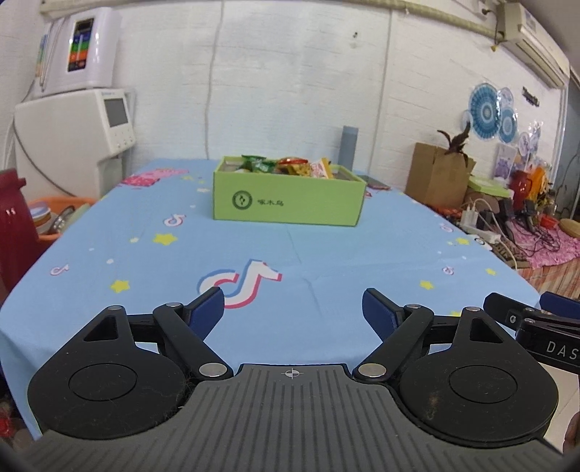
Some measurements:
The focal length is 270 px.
The surface at (336, 148) is how far from the surface at (277, 38), in centimetres? 49.7
The surface at (342, 204) is how far from the surface at (362, 345), in centimetres? 30.0
The surface at (176, 180) is how far from the surface at (327, 289), in centimetres? 53.7
Which is further into the scene, the surface at (327, 289) or the surface at (261, 223)? surface at (261, 223)
